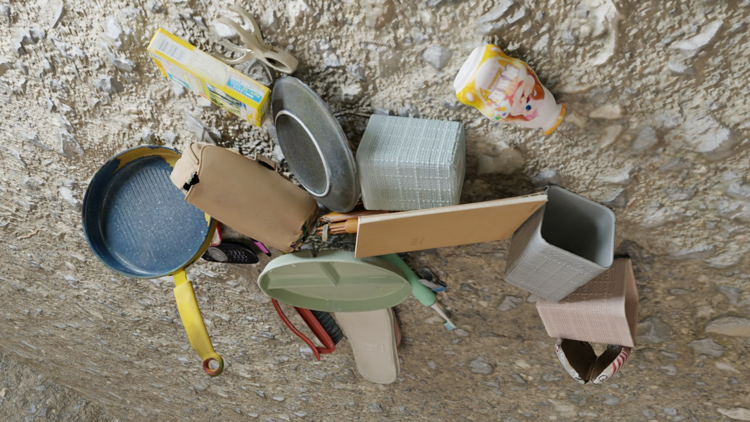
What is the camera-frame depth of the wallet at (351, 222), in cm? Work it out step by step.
Edge pixels: (315, 233), (397, 211)
True size across the view ≈ 11.2 cm
Apparent size = √((397 - 315)² + (233 - 211)²) = 85 px
Focal length ≈ 540 px
Depth = focal length · true size / apparent size = 540 · 11.2 / 85 = 71.2 cm
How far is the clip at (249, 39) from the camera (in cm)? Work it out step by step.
Edge pixels: (228, 7), (295, 69)
True size across the view ≈ 10.3 cm
Apparent size = √((295 - 228)² + (69 - 7)²) = 91 px
Depth = focal length · true size / apparent size = 540 · 10.3 / 91 = 61.1 cm
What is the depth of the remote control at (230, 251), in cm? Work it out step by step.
Edge pixels: (202, 255), (258, 260)
True size across the view ≈ 10.2 cm
Apparent size = √((258 - 202)² + (260 - 255)²) = 56 px
Depth = focal length · true size / apparent size = 540 · 10.2 / 56 = 98.4 cm
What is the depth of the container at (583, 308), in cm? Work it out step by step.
Edge pixels: (536, 303), (638, 303)
True size across the view ≈ 13.6 cm
Apparent size = 638 - 536 = 102 px
Depth = focal length · true size / apparent size = 540 · 13.6 / 102 = 72.0 cm
